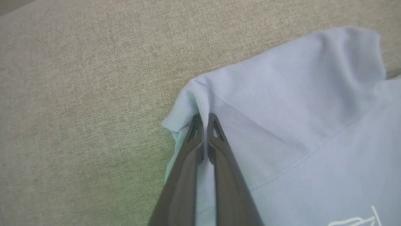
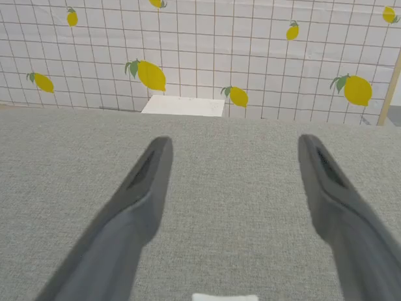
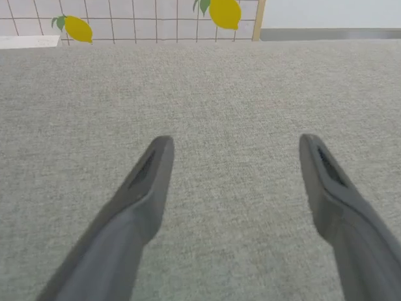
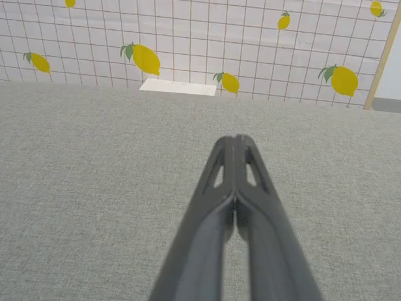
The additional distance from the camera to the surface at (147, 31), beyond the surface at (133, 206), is 23 in.
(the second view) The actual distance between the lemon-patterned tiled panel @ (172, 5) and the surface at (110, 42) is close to 8 in.
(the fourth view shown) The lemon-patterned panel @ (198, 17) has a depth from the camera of 31 in.
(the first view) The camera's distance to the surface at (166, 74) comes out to 5 in.
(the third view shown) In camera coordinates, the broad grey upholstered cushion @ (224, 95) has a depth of 8 in.
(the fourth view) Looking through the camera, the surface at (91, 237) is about 10 in away.
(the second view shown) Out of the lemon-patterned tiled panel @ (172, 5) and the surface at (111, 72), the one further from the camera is the surface at (111, 72).
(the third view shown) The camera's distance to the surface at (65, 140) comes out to 7 in.
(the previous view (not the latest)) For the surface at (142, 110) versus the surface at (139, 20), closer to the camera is the surface at (142, 110).
